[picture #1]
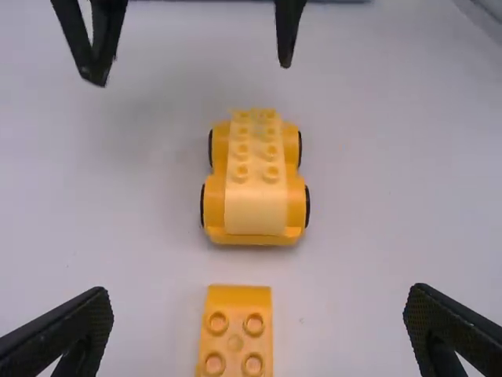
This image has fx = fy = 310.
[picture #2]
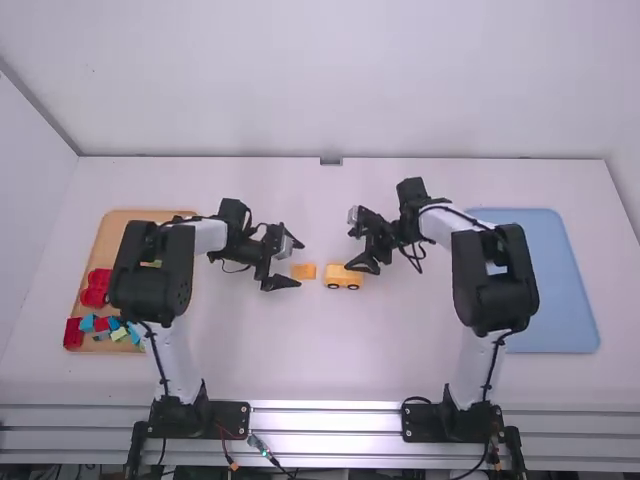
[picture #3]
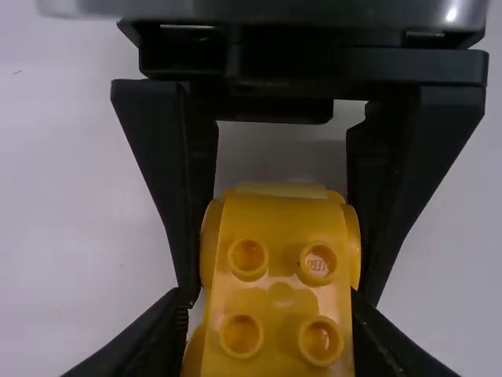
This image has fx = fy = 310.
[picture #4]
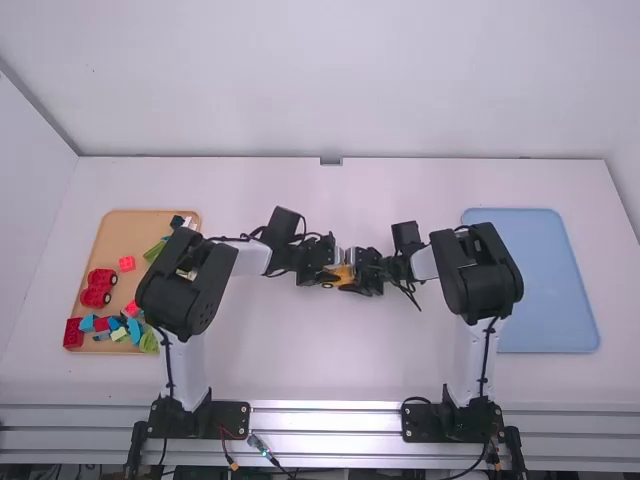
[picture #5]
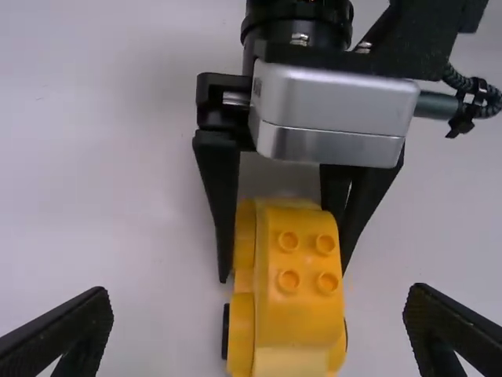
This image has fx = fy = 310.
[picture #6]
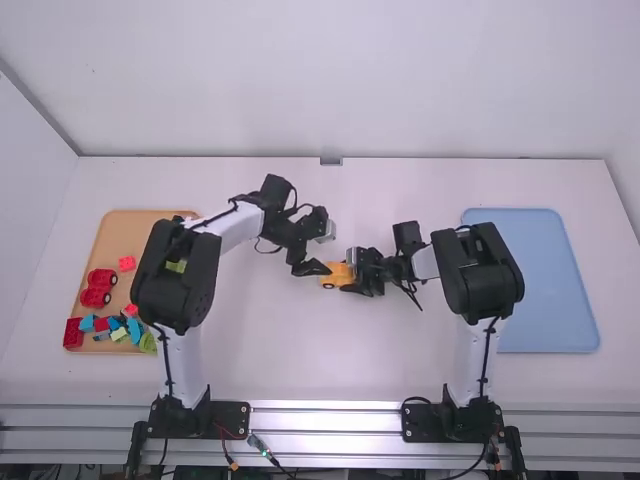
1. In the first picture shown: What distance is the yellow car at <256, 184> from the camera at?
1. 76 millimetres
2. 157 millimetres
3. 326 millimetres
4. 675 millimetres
2.
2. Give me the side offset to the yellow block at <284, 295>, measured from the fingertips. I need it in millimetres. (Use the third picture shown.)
6 millimetres to the right
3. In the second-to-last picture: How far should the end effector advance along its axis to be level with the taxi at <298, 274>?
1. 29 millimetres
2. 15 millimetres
1.
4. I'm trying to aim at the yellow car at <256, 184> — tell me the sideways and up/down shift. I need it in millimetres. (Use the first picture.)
1 millimetre to the left, then 6 millimetres up
